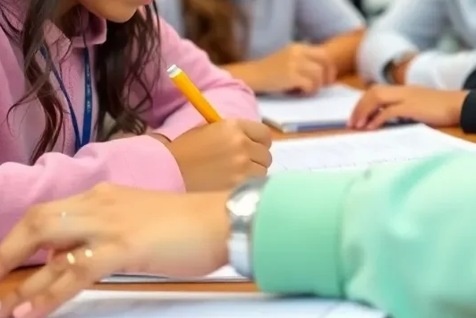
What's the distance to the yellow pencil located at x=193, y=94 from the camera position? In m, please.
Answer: 1.66
